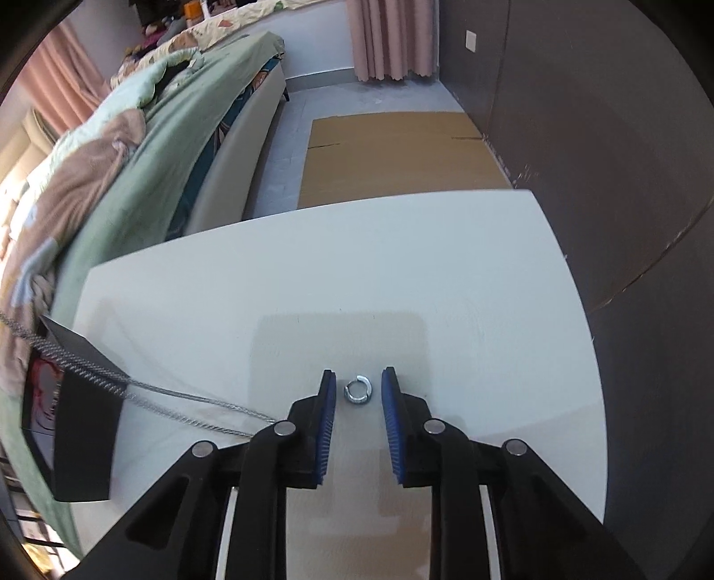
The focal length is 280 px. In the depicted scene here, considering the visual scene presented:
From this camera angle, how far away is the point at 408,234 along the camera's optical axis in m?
0.160

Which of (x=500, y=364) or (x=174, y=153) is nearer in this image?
(x=500, y=364)

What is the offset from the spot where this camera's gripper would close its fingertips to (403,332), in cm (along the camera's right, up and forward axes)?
(2.3, 2.3, 0.8)

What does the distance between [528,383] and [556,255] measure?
0.280ft

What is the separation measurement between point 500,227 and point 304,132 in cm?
111.3

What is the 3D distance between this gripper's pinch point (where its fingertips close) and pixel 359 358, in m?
0.012

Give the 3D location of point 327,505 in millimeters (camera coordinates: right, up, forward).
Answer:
(-14, -97, 108)

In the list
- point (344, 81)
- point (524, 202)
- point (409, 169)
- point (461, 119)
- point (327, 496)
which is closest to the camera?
point (327, 496)

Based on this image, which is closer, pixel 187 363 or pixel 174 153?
pixel 187 363

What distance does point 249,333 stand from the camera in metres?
0.149

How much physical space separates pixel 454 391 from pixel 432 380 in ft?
0.041

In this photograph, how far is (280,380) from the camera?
0.446 feet

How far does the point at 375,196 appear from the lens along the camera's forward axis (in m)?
0.769

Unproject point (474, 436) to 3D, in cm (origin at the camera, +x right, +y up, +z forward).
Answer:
(5.6, -6.2, 11.2)

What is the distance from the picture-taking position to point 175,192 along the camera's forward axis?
15.04 inches

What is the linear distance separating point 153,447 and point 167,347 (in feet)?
0.234

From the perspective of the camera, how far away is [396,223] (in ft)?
0.540

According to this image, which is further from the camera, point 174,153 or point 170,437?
point 174,153

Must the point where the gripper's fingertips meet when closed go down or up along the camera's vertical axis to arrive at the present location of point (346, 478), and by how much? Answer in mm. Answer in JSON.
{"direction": "down", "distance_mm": 46}

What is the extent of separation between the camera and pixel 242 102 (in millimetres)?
643

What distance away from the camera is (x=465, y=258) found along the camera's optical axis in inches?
5.83

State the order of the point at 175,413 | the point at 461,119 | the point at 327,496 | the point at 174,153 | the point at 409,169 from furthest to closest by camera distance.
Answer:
the point at 461,119, the point at 409,169, the point at 174,153, the point at 175,413, the point at 327,496

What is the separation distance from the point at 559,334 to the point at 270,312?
16.5 centimetres

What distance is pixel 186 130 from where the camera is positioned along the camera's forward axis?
39.1 cm

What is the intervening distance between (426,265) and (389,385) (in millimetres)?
76

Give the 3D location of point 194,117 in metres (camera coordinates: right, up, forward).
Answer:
(-0.349, 0.405, 0.409)

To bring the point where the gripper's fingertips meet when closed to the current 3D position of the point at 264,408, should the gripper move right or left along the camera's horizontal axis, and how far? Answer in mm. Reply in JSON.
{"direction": "left", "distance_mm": 49}
